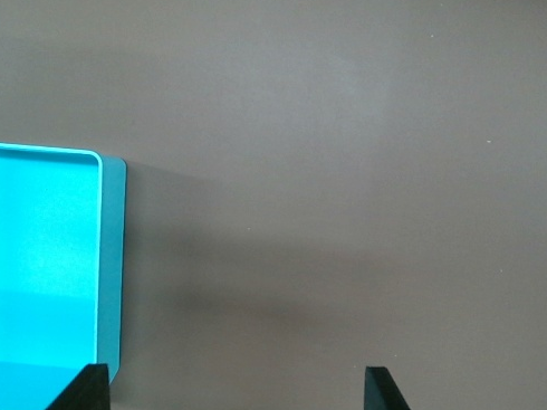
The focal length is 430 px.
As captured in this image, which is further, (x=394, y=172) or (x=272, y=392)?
(x=272, y=392)

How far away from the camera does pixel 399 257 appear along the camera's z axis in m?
0.582

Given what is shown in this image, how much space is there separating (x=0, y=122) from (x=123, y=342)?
341 millimetres

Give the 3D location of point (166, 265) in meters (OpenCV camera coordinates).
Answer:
(-0.146, 0.082, 0.586)

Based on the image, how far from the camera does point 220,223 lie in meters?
0.579

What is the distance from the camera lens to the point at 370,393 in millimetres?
139

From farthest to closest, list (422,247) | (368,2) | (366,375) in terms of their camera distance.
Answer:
(422,247) > (368,2) > (366,375)

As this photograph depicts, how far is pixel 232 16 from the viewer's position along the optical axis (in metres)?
0.548

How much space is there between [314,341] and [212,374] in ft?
0.496

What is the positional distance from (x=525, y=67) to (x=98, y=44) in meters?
0.545

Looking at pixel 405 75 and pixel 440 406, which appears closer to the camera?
pixel 405 75

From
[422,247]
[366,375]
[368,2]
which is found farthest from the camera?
[422,247]

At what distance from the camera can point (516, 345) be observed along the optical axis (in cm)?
59.5

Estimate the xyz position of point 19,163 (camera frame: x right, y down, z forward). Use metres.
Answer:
(-0.338, -0.055, 0.567)

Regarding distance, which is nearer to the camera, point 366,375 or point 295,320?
point 366,375

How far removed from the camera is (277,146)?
1.859ft

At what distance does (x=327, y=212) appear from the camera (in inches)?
22.68

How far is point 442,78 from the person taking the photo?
555 mm

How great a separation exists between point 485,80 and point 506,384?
1.364 ft

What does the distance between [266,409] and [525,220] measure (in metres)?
0.439

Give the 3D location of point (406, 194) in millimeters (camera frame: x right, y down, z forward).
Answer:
(175, -13, 573)

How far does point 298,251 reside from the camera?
0.583 meters

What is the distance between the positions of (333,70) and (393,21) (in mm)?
96
